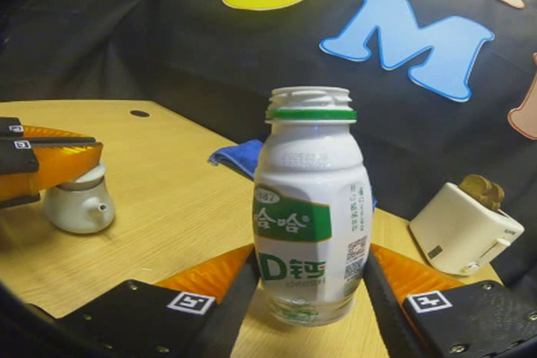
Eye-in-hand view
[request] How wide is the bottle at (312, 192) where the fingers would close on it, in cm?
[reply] 5.5 cm
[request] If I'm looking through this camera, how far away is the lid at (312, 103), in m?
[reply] 0.101 m
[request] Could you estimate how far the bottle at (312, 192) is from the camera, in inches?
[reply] 3.9 in
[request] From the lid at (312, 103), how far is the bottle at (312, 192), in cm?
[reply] 4.1 cm
